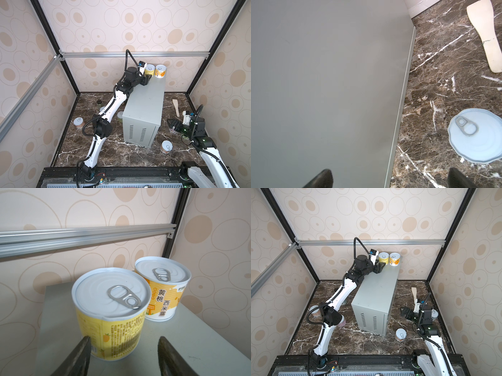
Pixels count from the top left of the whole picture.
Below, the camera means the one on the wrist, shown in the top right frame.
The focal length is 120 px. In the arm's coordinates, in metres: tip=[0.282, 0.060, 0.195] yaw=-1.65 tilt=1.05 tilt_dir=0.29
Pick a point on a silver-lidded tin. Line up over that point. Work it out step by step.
Silver-lidded tin: pixel (478, 135)
Where the gripper would land: (439, 173)
Gap right in the picture ≈ 0.076 m
Gap up in the picture ≈ 0.045 m
Picture right, in the arm's axes = (cos(yaw), sin(yaw)) = (cos(-1.65), sin(-1.65)) = (-0.079, -0.997)
Picture up, in the arm's axes = (-sin(yaw), cos(yaw)) = (0.997, -0.079)
Move = gap right * picture right + gap up * picture up = 0.076 * (-0.079, -0.997) + 0.045 * (0.997, -0.079) = (0.039, -0.079) m
Target = tip + move = (0.282, 0.060) + (0.039, -0.079) = (0.321, -0.019) m
Length of the move = sqrt(0.039^2 + (-0.079)^2) = 0.088 m
Lined up before the move (within 0.02 m)? 0.088 >= 0.02, so no
